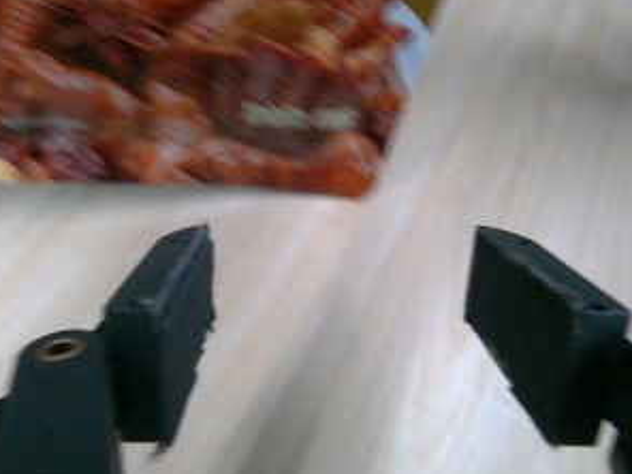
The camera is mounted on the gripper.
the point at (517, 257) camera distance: 85 mm
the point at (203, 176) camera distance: 185 mm
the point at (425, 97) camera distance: 243 mm
